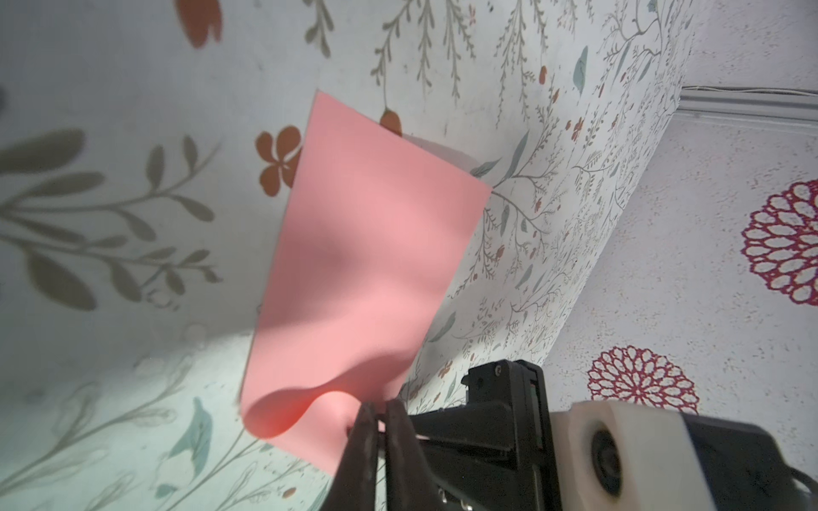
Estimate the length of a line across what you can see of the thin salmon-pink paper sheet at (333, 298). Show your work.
Real size ≈ 12.1 cm
Edge pixels: (269, 441), (405, 141)
Size in the image = √((405 - 269)² + (441 - 141)²) = 329 px
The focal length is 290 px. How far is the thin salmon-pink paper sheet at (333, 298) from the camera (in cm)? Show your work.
Distance = focal length × real size / size in the image = 290 × 12.1 / 329 = 10.7 cm
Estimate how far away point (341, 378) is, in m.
0.13
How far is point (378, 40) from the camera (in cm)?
8.2
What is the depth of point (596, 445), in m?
0.10
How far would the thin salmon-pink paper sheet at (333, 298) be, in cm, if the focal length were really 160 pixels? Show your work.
Distance = focal length × real size / size in the image = 160 × 12.1 / 329 = 5.9 cm
